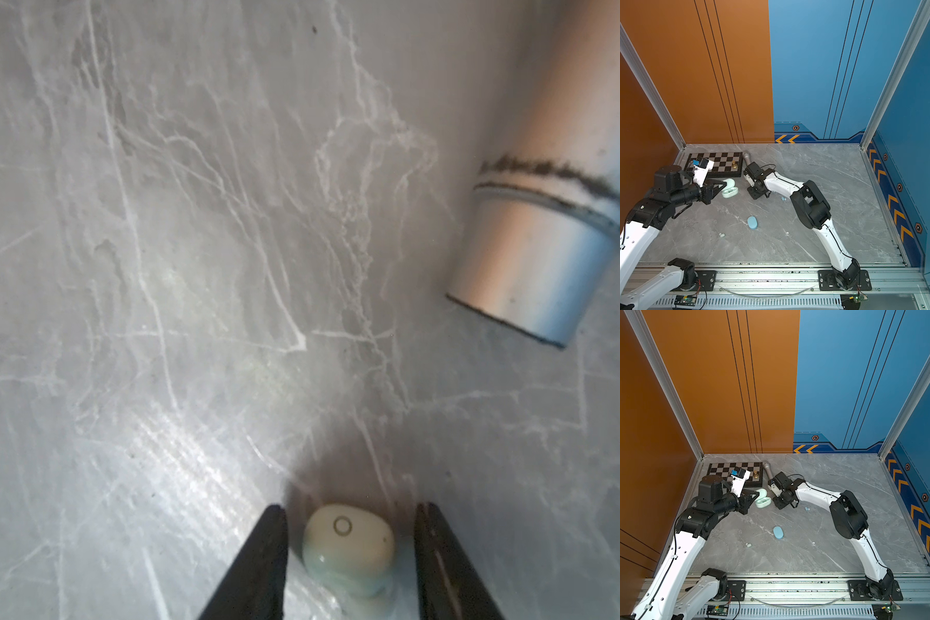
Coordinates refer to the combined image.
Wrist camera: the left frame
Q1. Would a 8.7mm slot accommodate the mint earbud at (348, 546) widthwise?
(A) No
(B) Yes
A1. (A) No

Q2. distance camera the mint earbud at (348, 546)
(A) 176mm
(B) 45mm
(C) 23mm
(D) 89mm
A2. (D) 89mm

